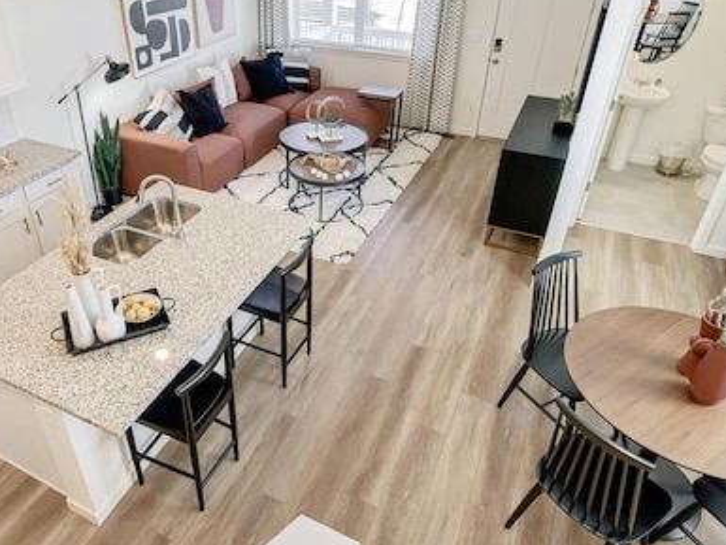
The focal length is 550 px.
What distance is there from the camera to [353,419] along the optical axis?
325cm

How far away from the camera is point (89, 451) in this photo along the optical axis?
2389 mm

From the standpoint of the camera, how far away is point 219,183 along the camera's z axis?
204 inches

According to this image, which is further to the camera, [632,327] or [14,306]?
[632,327]

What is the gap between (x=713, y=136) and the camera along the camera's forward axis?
19.3 ft

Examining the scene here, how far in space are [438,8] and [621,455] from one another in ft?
17.3

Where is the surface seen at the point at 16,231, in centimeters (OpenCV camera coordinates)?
(-240, -28, 351)

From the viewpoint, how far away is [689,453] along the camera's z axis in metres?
2.33

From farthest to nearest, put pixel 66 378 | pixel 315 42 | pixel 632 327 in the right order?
pixel 315 42, pixel 632 327, pixel 66 378

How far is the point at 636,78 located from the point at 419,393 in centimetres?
445

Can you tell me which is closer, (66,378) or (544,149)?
(66,378)

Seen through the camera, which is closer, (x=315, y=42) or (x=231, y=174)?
(x=231, y=174)

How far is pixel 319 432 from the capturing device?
10.4ft

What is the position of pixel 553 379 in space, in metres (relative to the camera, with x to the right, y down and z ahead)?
(0.94, 0.54, 3.00)

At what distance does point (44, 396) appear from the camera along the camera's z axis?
2.06 meters

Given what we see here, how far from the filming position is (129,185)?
5005mm

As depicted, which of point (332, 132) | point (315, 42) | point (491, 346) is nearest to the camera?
point (491, 346)

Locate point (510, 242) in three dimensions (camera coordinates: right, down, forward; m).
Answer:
(1.23, -0.27, 4.96)

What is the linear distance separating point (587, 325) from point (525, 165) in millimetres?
1878

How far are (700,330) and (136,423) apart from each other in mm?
2589

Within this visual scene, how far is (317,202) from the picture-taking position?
521 cm

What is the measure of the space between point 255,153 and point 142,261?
3.12 meters

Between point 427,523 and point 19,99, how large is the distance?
157 inches
